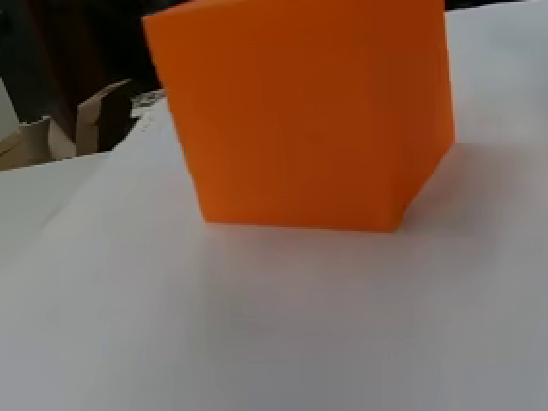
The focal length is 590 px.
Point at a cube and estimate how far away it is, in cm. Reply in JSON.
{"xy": [310, 105], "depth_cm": 11.0}
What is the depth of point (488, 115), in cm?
17.0
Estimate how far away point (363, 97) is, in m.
0.105
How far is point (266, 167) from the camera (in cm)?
12.4
